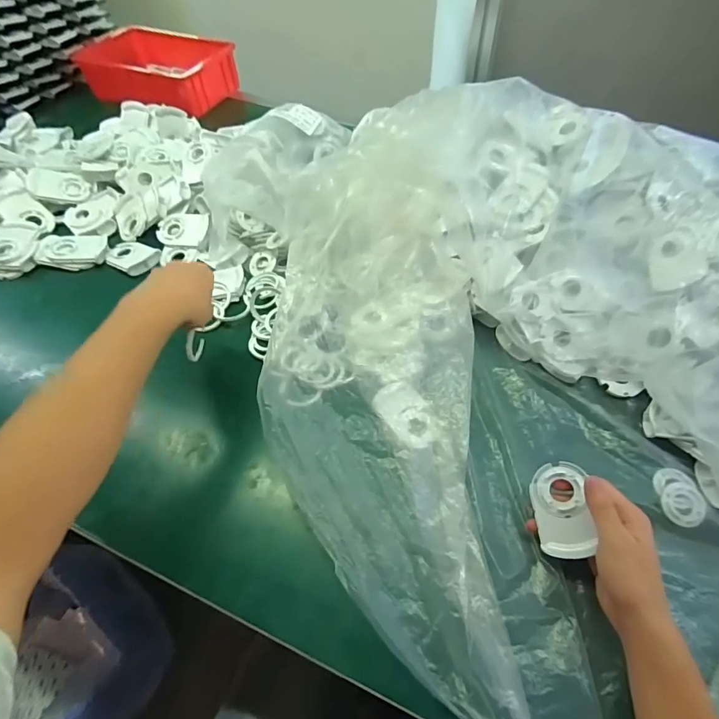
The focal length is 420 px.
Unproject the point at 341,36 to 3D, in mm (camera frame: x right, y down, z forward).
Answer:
(-45, -931, 1313)

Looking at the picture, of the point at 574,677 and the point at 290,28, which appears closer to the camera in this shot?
the point at 574,677

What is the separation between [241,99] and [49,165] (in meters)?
0.499

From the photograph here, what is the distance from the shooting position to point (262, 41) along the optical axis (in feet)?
4.740

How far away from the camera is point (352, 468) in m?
0.430

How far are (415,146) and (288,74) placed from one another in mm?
1124

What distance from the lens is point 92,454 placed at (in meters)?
0.326

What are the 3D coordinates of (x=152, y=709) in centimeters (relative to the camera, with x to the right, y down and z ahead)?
(-47.8, 81.8, 96.7)

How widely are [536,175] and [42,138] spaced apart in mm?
942

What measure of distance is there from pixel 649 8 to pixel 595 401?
6.914 feet

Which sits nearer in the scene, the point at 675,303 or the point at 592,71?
the point at 675,303

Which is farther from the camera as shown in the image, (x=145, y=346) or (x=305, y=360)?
(x=305, y=360)

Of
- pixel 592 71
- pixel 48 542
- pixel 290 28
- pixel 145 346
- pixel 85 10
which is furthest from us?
pixel 592 71

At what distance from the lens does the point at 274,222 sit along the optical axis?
64.5 centimetres

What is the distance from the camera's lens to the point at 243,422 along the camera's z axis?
560 millimetres

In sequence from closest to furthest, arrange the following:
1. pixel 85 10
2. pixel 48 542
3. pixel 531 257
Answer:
pixel 48 542, pixel 531 257, pixel 85 10

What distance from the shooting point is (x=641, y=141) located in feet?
1.961

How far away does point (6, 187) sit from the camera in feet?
2.477

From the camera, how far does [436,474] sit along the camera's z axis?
42.7 centimetres

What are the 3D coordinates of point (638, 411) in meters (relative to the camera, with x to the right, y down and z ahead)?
(0.337, 0.064, 0.481)

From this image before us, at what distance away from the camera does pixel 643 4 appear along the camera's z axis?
1.735 meters

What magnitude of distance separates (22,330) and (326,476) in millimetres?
530

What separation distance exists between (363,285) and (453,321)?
121 millimetres
